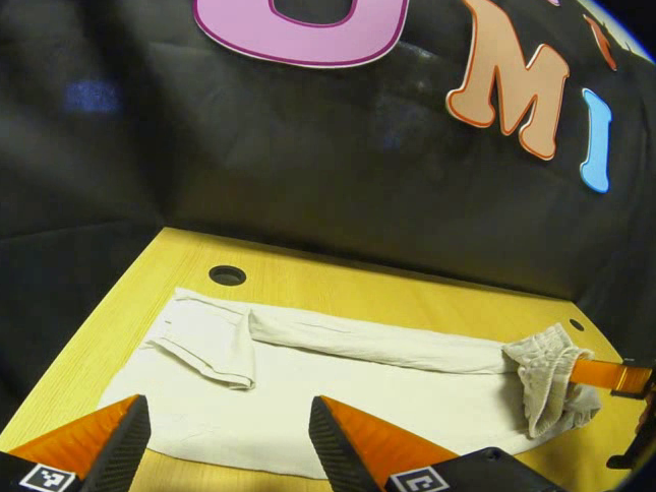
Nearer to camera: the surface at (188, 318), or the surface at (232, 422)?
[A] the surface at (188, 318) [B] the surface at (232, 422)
[B]
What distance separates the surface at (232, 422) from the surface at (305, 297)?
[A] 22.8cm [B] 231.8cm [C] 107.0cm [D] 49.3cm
[A]
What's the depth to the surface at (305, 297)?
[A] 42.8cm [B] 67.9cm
[A]
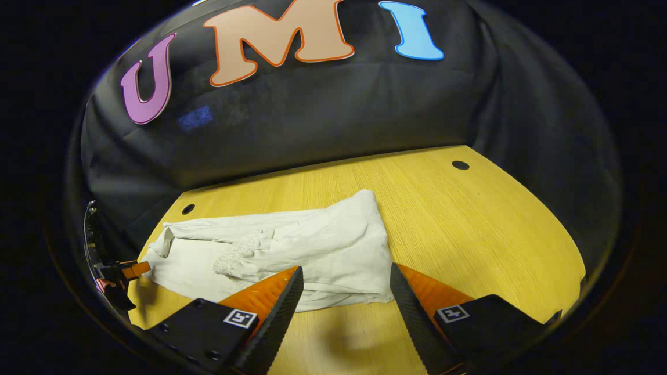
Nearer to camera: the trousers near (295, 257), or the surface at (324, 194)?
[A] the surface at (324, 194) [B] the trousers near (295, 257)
[B]
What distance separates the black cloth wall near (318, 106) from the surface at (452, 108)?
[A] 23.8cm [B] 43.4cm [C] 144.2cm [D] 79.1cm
[B]
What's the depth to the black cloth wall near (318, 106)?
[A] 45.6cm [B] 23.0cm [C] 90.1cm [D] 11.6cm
[A]
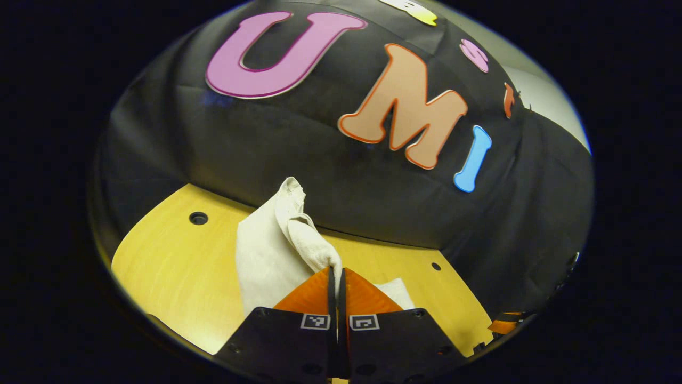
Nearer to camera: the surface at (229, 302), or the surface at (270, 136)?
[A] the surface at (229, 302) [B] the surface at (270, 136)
[A]
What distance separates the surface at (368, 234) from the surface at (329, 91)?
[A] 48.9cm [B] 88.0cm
[A]
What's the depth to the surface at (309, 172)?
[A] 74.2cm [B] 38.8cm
[B]
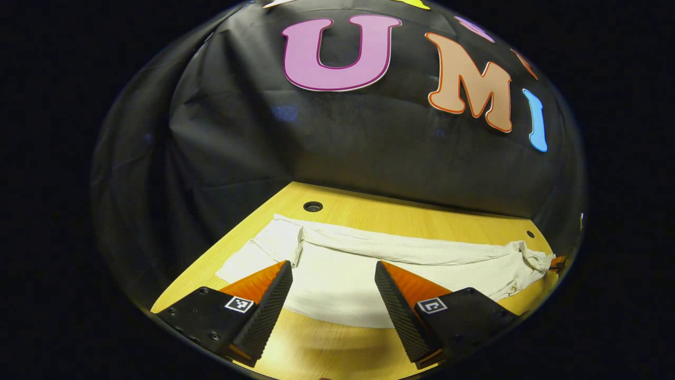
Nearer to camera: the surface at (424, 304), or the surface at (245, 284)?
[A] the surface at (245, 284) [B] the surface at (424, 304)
[B]
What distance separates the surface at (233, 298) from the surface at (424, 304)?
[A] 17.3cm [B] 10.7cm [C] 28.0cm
[B]
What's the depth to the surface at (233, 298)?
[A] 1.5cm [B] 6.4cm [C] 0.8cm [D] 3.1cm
[B]
